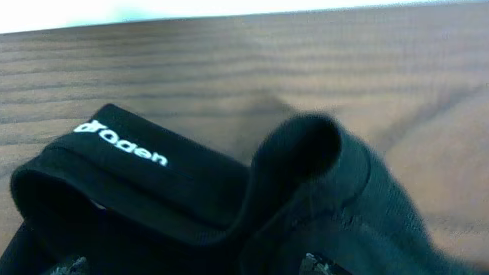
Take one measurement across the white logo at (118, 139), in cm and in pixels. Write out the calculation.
True size ≈ 3.4 cm
Endpoints: (82, 125), (165, 157)
Size in pixels = √((165 − 82)² + (157 − 125)²) = 89 px
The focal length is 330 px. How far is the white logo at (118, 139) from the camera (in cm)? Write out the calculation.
Depth = focal length × true size / size in pixels = 330 × 3.4 / 89 = 12.6 cm
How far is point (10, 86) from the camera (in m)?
0.15
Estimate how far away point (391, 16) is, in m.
0.19
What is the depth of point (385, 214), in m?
0.11
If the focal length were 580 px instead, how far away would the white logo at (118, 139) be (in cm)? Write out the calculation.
Depth = focal length × true size / size in pixels = 580 × 3.4 / 89 = 22.2 cm
